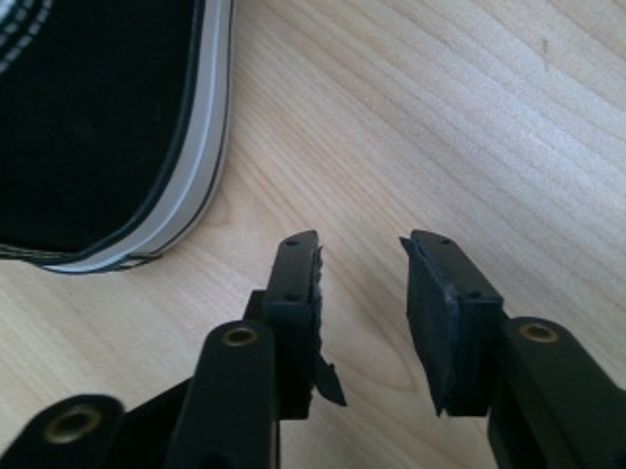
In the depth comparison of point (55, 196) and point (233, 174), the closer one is point (55, 196).
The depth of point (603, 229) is 119 millimeters.
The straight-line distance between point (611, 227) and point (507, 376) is 81 millimeters.
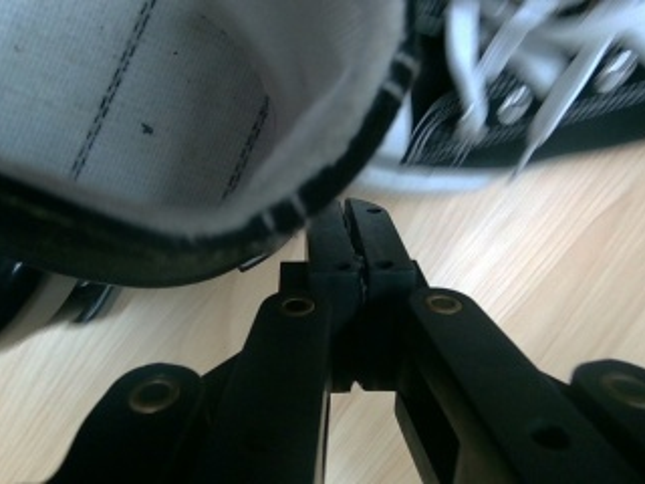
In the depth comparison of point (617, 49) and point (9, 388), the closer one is point (617, 49).
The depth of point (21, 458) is 215 millimeters.
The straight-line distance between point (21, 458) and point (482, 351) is 249 millimeters.
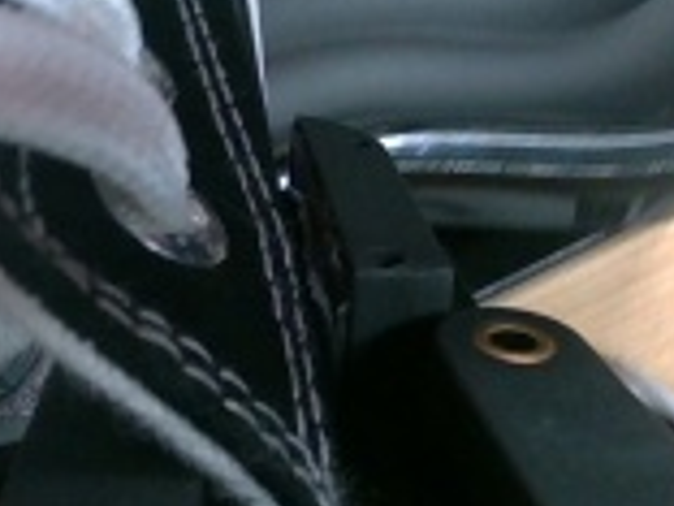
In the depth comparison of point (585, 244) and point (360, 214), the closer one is point (360, 214).
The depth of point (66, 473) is 64 millimeters.
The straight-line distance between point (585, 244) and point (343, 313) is 225 millimeters.
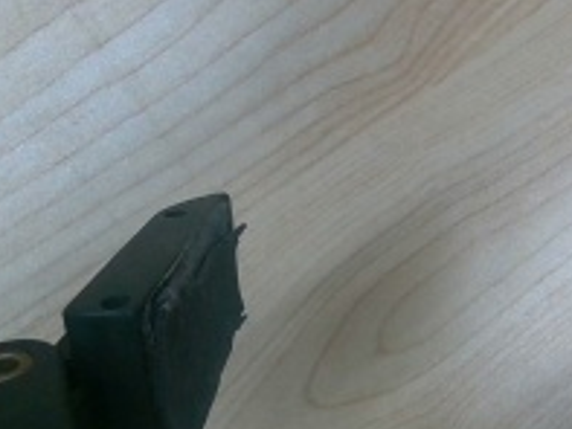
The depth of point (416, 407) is 151 millimeters.
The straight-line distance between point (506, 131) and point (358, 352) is 67 millimeters.
